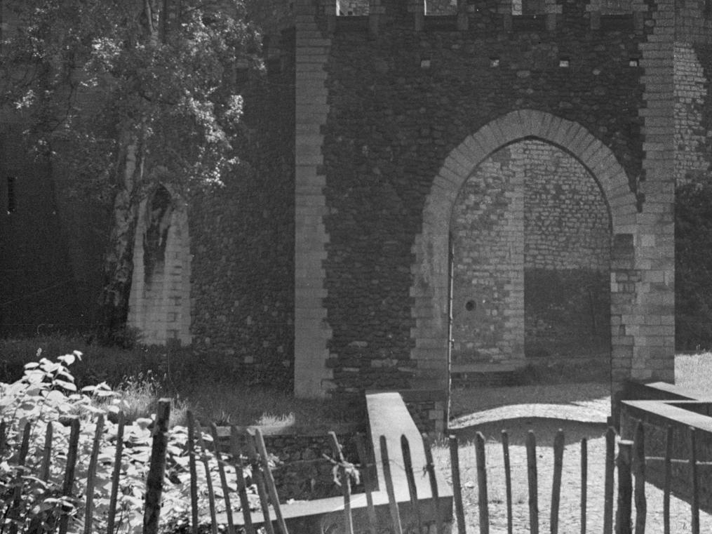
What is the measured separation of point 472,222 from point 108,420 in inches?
672

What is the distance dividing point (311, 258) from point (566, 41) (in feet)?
13.0

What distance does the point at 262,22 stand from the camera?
24.8m

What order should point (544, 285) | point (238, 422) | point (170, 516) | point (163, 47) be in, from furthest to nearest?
point (544, 285) → point (163, 47) → point (238, 422) → point (170, 516)

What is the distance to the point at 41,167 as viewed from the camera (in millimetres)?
28753

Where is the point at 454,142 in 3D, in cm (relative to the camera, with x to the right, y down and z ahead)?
(116, -146, 1664)

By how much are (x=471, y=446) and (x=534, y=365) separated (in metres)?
11.1

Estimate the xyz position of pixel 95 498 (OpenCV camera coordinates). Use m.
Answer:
(-1.34, 1.19, 7.36)

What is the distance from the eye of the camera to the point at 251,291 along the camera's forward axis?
61.7ft

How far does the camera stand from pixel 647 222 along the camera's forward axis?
1673 centimetres

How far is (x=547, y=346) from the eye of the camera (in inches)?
1076

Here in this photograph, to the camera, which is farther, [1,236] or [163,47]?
[1,236]

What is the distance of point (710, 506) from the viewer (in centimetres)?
1071

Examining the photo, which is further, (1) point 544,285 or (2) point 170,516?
(1) point 544,285

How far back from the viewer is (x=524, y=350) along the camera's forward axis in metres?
26.3

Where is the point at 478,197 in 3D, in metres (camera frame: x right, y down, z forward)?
(2.15, -1.22, 24.88)

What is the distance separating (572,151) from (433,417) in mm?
3583

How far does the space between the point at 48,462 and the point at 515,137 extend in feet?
34.3

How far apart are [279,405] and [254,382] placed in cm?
233

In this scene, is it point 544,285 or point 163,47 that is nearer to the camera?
point 163,47

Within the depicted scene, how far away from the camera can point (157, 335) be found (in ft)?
71.8

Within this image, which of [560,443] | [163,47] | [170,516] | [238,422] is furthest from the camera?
[163,47]

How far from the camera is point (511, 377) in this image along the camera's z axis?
78.6ft
